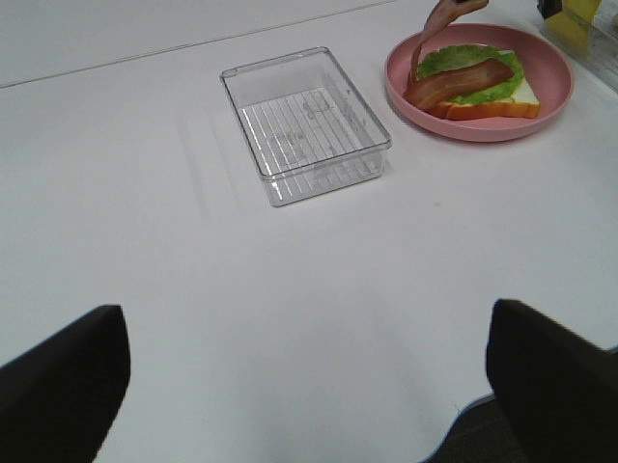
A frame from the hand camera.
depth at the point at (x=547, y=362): 3.8 inches.
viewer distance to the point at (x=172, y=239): 17.9 inches.
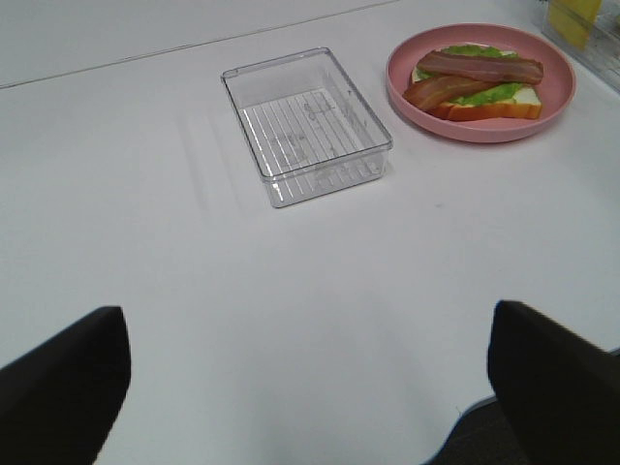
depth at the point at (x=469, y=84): 21.0 inches.
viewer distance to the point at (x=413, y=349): 14.7 inches.
